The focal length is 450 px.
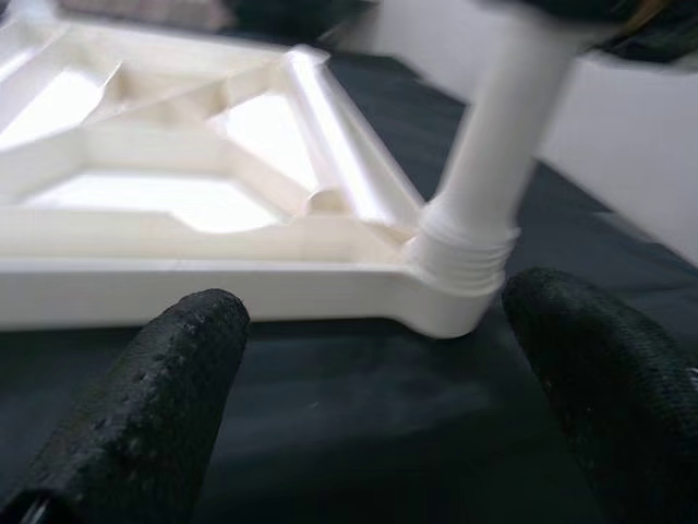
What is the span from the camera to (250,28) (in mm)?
898

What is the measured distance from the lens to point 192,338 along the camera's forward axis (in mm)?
75

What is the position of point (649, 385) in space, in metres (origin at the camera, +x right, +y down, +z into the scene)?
(0.042, 0.018, 0.062)

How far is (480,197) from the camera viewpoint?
0.703 feet

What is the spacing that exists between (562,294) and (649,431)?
2.9 centimetres

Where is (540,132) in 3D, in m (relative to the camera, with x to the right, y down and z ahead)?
(0.086, -0.057, 0.199)

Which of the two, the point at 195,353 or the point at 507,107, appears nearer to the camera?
the point at 195,353

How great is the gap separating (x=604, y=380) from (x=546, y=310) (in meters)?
0.02

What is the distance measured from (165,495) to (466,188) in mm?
188

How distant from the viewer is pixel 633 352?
66 mm

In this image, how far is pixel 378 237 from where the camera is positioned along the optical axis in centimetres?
24.5

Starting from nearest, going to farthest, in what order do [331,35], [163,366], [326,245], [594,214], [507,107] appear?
[163,366] → [507,107] → [326,245] → [594,214] → [331,35]

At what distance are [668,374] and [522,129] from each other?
156 mm

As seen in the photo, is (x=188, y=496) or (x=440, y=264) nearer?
(x=188, y=496)

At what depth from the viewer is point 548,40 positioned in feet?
0.59

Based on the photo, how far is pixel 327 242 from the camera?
0.24 m

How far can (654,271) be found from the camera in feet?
1.23

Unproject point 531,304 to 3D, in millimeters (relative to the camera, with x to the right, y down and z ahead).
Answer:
(37, 9, 92)

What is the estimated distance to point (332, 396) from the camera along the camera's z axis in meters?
0.22

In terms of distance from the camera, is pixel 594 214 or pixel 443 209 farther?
pixel 594 214

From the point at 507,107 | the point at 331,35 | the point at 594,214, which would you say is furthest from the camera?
the point at 331,35

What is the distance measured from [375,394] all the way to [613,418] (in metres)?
0.16

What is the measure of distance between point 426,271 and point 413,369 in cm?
5.3
